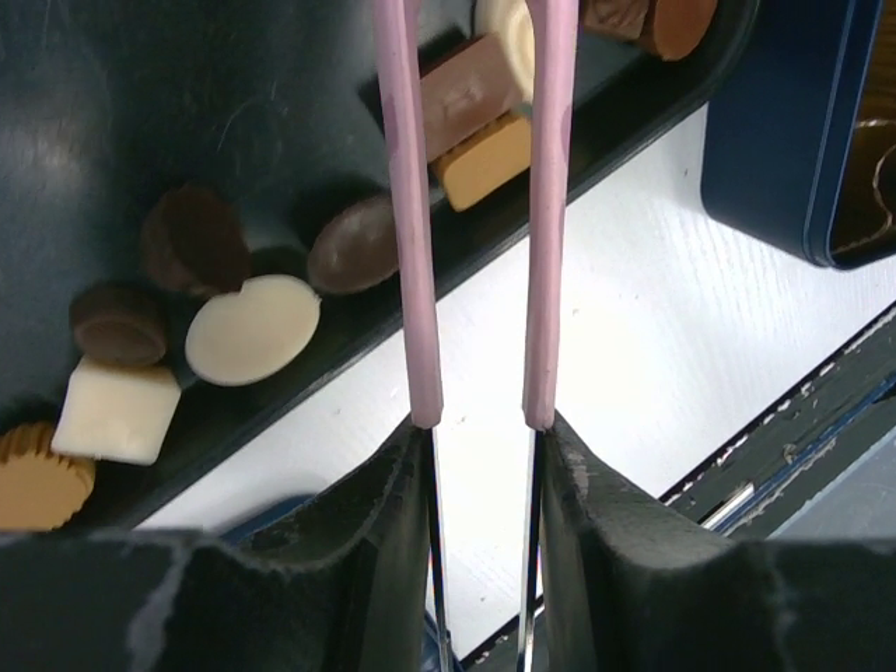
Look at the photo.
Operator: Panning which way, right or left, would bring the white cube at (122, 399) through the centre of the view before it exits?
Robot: left
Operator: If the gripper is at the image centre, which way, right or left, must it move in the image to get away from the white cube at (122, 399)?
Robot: right
